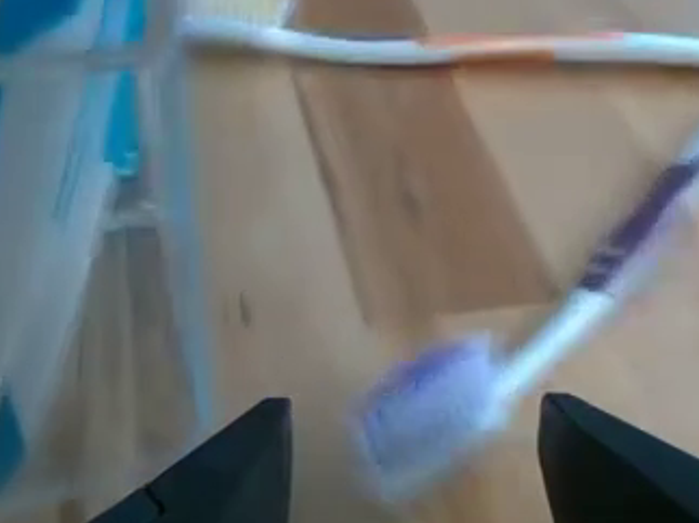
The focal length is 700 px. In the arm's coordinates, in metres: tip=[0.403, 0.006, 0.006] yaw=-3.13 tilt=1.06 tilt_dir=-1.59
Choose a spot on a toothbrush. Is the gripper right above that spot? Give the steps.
Toothbrush: pixel (436, 409)
Where the gripper would land: (417, 462)
Offset right in the picture: about 0.003 m
Offset up in the picture: about 0.008 m
Picture right, in the arm's axes = (cos(yaw), sin(yaw)) = (cos(-3.13), sin(-3.13)) = (-1.000, -0.012)
Picture up, in the arm's axes = (-sin(yaw), cos(yaw)) = (0.012, -1.000)
Move = offset right * picture right + offset up * picture up = 0.003 * (-1.000, -0.012) + 0.008 * (0.012, -1.000) = (-0.003, -0.008) m
New position = tip + move = (0.403, 0.006) + (-0.003, -0.008) = (0.400, -0.002) m
Length of the move = sqrt((-0.003)^2 + (-0.008)^2) = 0.009 m
Lined up (within 0.02 m)? 0.009 < 0.02, so yes
